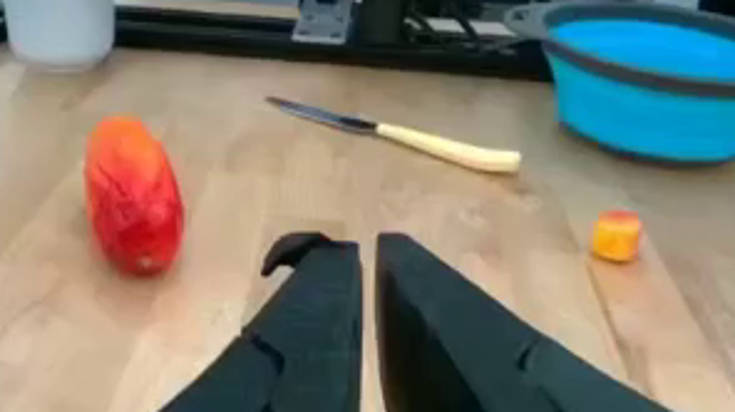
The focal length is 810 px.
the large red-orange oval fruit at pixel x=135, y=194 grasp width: 5.0 cm
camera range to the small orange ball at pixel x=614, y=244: 46.2 cm
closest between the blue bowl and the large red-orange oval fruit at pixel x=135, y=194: the large red-orange oval fruit
